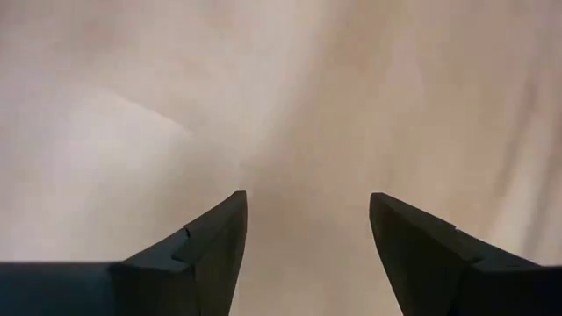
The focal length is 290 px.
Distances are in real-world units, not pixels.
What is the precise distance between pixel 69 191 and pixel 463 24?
30.5cm

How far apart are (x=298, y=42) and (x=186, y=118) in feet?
0.288

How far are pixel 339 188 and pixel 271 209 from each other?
0.049 meters

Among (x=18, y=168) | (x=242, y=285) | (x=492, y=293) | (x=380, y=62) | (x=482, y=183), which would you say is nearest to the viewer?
(x=492, y=293)

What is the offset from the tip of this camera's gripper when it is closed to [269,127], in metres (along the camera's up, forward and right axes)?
(0.040, 0.069, -0.019)

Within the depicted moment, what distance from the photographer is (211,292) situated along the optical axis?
66 mm

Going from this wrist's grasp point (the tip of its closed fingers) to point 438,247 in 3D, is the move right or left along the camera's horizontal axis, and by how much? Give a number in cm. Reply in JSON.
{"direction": "right", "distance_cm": 2.7}

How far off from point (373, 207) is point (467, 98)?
0.190 m

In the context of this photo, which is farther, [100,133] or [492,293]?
[100,133]

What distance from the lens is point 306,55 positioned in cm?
18.8

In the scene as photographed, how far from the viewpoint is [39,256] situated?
139 mm

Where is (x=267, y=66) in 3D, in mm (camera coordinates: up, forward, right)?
(60, 179, -10)

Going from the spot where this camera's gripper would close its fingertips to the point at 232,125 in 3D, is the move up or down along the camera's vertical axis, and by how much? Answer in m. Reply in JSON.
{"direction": "up", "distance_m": 0.041}

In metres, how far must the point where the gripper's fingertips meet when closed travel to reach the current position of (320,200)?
0.081

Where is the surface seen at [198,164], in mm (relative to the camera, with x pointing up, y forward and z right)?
(-2, 165, -49)

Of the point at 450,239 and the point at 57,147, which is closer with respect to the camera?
the point at 450,239

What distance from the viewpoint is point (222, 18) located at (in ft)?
0.561

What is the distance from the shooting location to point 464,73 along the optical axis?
0.234m

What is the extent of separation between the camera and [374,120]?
20.5 cm

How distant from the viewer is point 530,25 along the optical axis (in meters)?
0.263

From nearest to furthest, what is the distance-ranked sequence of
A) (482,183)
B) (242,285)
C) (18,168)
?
(18,168), (242,285), (482,183)

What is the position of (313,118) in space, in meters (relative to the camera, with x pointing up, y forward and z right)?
(0.028, 0.189, 0.020)

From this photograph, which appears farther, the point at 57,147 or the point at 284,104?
the point at 284,104

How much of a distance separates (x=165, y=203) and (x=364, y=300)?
150 millimetres

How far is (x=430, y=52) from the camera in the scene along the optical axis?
223 millimetres

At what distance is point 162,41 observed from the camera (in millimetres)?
160

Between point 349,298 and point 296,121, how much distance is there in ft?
0.413
